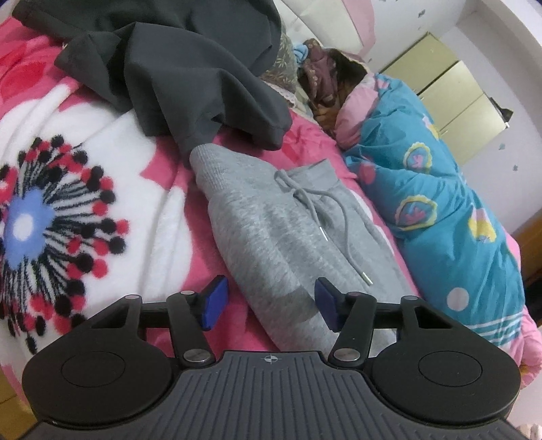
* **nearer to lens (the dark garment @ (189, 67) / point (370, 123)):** the dark garment @ (189, 67)
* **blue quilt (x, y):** (450, 210)
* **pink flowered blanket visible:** yes
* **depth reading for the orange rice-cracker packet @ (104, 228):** not visible
